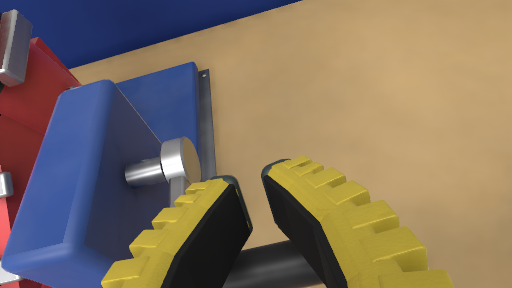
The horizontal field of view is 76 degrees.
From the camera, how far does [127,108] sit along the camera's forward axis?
0.223 m

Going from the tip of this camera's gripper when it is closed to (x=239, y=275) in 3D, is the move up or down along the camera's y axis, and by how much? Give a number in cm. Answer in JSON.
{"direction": "down", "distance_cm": 3.4}

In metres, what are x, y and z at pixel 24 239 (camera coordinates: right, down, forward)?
(-0.106, 0.044, 0.150)

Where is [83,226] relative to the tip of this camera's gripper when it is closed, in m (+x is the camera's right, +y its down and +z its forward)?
(-0.080, 0.014, 0.013)

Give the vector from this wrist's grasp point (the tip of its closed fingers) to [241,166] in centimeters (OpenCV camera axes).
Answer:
(-1.6, -0.1, 20.4)

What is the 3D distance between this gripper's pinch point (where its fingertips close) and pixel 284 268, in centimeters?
3.3

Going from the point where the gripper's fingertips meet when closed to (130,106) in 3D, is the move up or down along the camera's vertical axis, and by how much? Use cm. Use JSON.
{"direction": "up", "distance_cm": 5.0}

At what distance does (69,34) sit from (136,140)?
0.397m

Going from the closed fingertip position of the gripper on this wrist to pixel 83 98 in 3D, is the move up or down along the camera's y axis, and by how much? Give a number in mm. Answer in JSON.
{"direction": "up", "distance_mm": 53}

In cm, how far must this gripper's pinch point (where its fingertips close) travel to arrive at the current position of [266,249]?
2.7

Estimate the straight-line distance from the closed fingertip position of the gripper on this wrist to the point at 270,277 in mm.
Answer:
35

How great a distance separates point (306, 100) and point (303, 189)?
0.917 feet

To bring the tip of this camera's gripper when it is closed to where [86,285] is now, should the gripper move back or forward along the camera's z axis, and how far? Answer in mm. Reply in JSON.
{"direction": "forward", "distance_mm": 34}

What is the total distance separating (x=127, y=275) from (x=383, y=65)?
36.7 centimetres

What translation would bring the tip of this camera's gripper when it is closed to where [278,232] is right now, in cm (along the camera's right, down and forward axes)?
(2.0, 5.5, 15.3)

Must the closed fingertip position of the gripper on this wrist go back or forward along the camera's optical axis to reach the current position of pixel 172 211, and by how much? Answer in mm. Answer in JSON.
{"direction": "back", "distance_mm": 21}

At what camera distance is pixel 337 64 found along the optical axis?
39.9 cm

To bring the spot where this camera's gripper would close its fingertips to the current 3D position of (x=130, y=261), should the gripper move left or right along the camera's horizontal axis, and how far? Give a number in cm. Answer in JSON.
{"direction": "left", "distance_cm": 3.7}

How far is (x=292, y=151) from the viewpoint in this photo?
33.9cm

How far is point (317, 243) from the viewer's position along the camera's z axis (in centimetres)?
9.2
